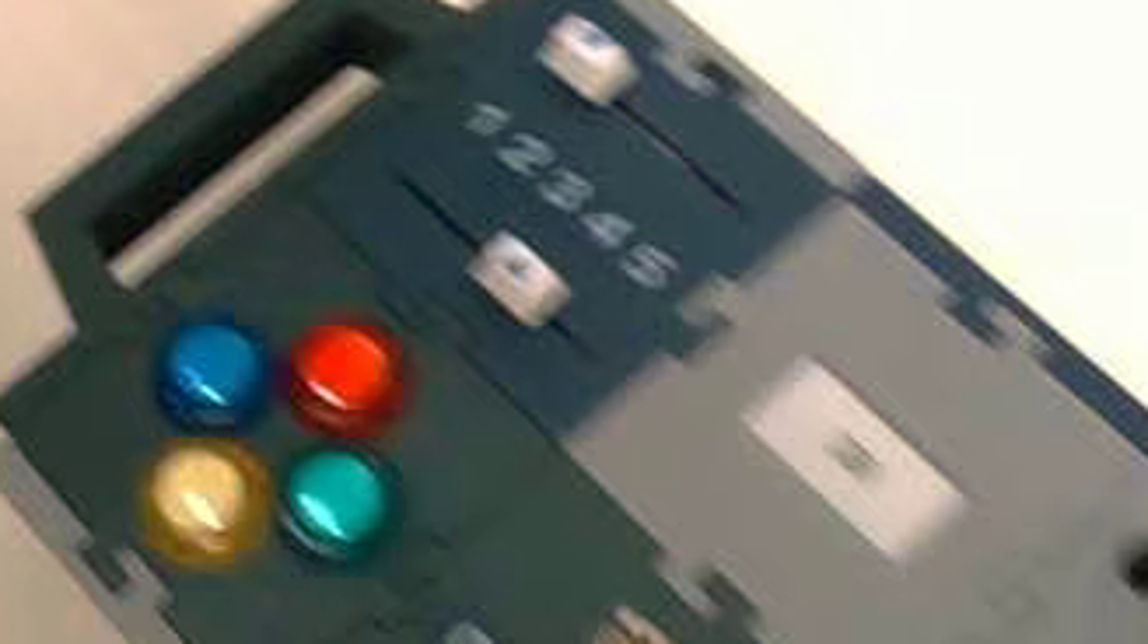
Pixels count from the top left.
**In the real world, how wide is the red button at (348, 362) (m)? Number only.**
0.028

